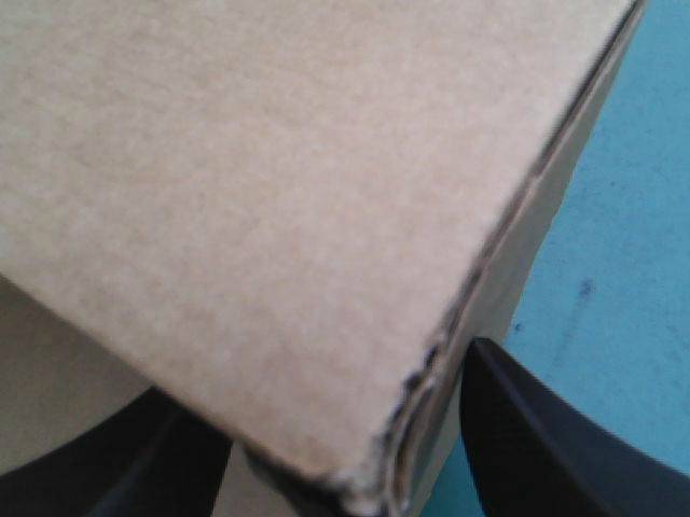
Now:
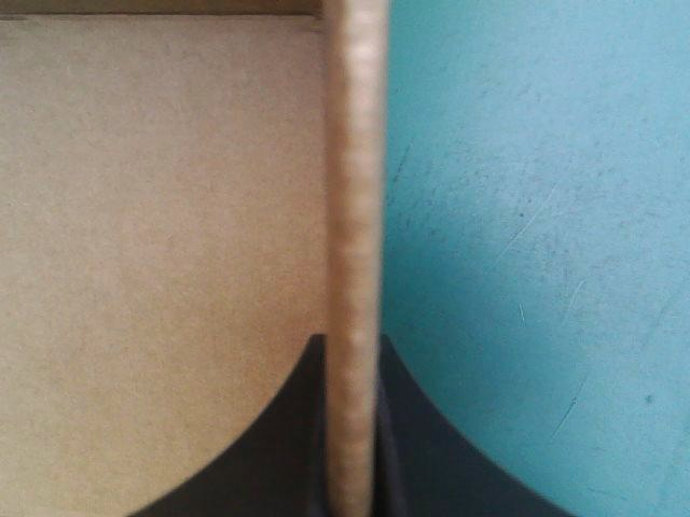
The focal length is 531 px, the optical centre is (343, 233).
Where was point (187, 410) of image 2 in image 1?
out of view
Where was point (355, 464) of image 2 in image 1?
moved
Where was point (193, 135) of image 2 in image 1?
out of view
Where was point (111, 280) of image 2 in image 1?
out of view
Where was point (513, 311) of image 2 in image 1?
hidden
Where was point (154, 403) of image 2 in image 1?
out of view
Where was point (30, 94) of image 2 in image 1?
out of view
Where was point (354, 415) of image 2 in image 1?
moved
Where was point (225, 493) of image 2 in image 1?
on the gripper
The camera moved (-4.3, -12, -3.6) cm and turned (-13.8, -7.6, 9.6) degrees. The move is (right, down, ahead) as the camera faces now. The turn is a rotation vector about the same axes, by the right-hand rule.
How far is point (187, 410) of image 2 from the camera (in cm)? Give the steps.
Same point in image 1: out of view, so can't triangulate
Estimated depth ≈ 18.9 cm
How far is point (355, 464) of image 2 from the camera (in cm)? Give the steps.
Same point in image 1: it moved, so can't triangulate
Estimated depth ≈ 8.1 cm
